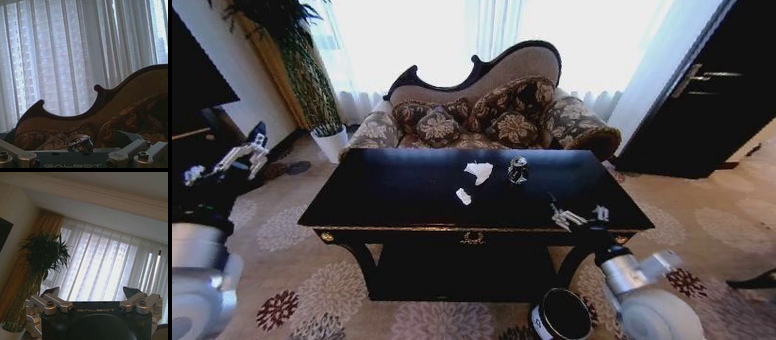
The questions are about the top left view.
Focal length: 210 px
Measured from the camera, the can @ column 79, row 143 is 1.4 ft away.
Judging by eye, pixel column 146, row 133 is 4.8 ft from the camera.
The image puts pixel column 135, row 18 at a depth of 8.0 ft.
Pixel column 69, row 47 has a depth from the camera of 8.2 ft.
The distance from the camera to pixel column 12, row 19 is 8.5 ft.
